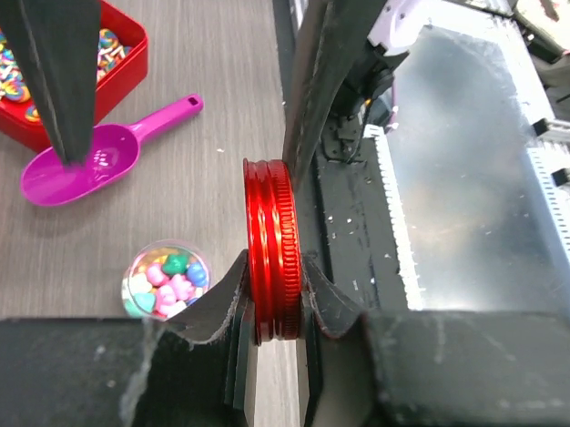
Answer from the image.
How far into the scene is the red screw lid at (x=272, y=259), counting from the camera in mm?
101 millimetres
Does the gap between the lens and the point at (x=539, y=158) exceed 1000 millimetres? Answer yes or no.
no
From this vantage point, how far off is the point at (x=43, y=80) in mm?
97 millimetres
